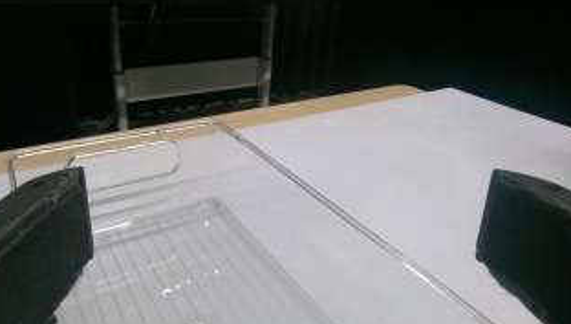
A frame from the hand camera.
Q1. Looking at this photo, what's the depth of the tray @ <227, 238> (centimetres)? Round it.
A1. 31

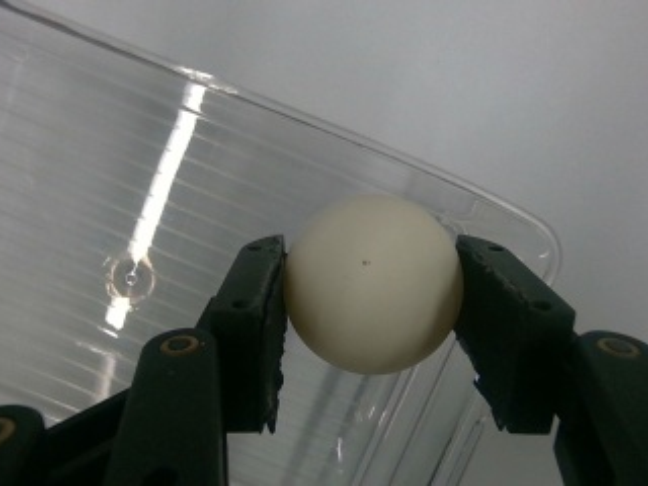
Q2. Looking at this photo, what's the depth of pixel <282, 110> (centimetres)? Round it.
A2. 18

